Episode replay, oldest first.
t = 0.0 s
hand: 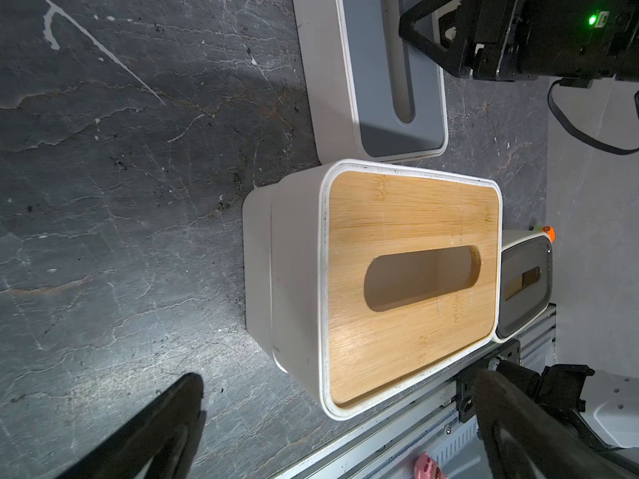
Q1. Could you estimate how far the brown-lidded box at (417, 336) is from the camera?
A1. approximately 17.1 cm

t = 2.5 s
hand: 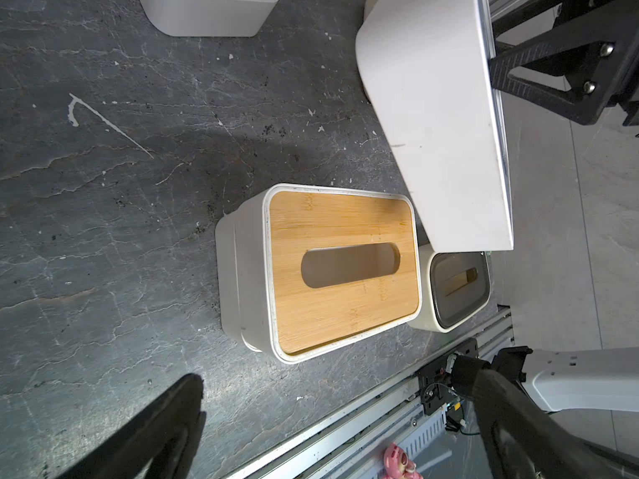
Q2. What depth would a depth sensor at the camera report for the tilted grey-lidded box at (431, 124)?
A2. approximately 16.1 cm

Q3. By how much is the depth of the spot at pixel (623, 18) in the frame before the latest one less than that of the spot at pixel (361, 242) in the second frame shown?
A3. 11.4 cm

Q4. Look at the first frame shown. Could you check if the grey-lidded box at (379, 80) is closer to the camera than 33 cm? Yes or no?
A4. yes

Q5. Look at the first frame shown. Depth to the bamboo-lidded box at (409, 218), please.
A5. approximately 16.1 cm

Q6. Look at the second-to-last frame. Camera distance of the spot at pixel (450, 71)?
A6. approximately 20.4 cm

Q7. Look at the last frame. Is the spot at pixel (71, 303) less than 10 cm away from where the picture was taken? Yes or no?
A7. no

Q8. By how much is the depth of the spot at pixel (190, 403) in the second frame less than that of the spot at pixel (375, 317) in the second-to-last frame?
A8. 6.0 cm

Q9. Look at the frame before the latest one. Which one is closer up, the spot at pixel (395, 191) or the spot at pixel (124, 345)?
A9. the spot at pixel (395, 191)

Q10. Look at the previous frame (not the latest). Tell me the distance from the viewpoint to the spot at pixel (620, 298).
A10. approximately 51.8 cm

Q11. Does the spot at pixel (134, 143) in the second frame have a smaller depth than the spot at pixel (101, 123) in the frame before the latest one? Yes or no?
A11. no

